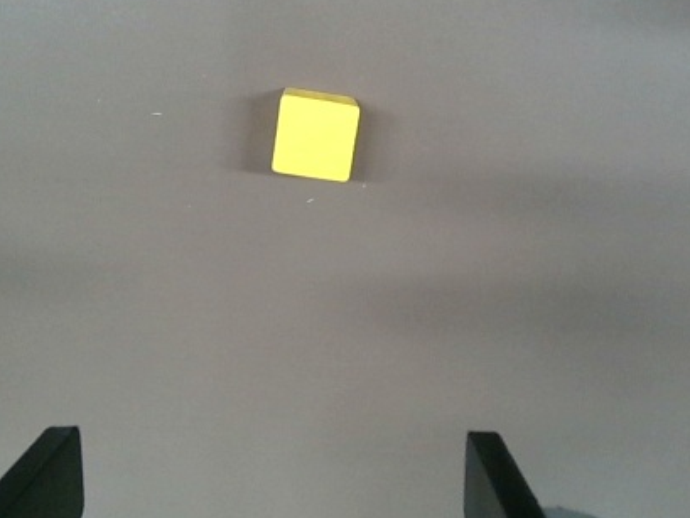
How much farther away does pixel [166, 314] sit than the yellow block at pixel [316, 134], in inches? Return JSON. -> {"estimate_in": 3.5}
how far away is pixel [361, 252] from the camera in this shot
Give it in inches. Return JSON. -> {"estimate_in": 19.0}
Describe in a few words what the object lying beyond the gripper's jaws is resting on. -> A plain grey surface
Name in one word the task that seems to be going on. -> Grasping
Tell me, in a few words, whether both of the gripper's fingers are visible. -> Yes, both are visible
